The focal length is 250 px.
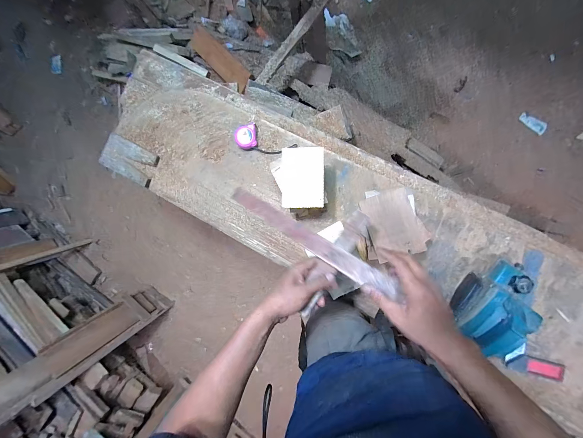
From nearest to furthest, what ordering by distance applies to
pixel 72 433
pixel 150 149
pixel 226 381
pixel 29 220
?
pixel 226 381 → pixel 150 149 → pixel 72 433 → pixel 29 220

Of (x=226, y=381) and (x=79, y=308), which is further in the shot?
(x=79, y=308)

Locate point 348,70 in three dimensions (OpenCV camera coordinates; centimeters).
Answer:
(35.4, -92.3, 155.1)

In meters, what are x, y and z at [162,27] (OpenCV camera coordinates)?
(-0.697, -1.032, 1.350)

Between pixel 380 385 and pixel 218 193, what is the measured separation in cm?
67.0

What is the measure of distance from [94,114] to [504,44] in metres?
2.507

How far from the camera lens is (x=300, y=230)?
18.89 inches

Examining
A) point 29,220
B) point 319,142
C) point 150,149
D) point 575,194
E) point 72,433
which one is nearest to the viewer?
point 319,142

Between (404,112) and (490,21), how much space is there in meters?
0.664

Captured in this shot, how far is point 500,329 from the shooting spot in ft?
1.798

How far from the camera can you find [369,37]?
1.531 metres

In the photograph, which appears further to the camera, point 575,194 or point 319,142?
point 575,194

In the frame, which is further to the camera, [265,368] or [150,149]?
[265,368]

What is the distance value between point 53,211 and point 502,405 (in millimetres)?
2271

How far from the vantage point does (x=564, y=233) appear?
136.7 centimetres

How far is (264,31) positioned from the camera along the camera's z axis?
1.595 metres

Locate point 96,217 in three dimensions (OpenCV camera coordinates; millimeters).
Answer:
(-1237, -10, 1588)

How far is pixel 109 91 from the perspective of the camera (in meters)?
1.550

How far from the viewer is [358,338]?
510 mm

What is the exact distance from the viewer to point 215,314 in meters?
1.472

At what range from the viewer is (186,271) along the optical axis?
1.506m

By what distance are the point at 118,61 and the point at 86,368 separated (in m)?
1.561

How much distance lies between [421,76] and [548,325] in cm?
139.6
